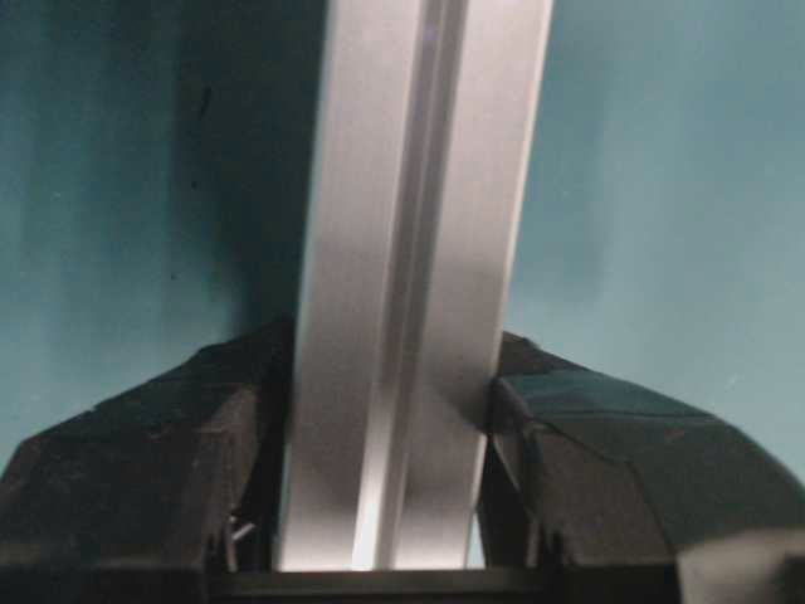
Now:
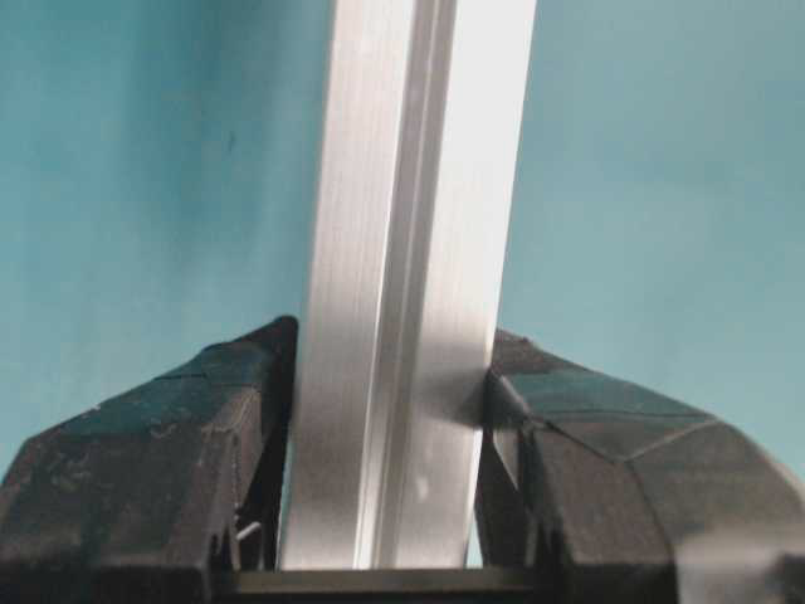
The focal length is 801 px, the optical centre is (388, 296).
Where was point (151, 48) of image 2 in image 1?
out of view
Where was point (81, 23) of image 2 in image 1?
out of view
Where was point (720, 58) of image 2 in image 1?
out of view
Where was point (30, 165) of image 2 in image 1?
out of view
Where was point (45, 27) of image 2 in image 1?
out of view
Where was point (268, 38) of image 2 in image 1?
out of view
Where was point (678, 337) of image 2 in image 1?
out of view
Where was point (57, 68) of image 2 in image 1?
out of view
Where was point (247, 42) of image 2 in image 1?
out of view
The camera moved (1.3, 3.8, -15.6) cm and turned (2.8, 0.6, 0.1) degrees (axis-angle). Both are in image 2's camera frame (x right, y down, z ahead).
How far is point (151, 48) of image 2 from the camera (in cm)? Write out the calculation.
Match in image 1: out of view, so can't triangulate
Estimated depth ≈ 30.7 cm
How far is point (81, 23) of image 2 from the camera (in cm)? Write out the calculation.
Match in image 1: out of view, so can't triangulate
Estimated depth ≈ 30.1 cm
